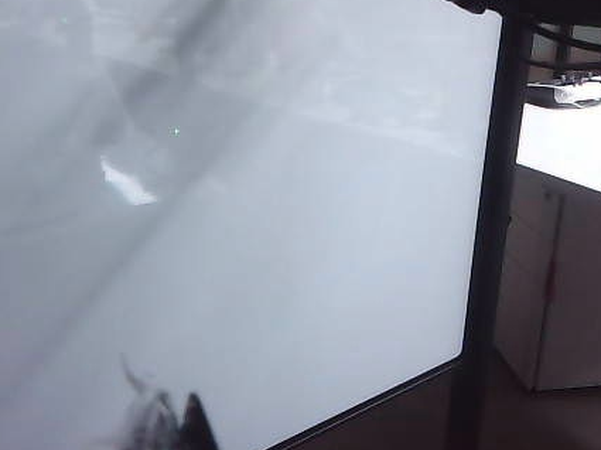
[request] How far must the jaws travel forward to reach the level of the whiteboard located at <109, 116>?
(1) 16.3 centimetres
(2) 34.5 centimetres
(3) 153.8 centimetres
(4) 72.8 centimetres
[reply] (2) 34.5 centimetres
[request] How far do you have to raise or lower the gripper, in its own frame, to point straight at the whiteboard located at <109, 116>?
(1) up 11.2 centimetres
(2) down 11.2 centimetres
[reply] (2) down 11.2 centimetres
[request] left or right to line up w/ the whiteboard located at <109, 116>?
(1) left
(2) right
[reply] (1) left
